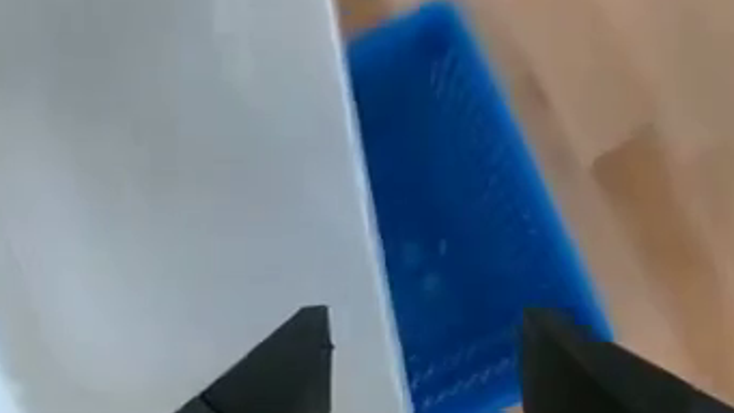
- Along the gripper's forward direction, how far do the fingertips have left to the blue basket located at column 470, row 246? [centimeters]
- approx. 20.6 centimeters
- I need to center on the blue basket located at column 470, row 246. Shift left or right?
- right
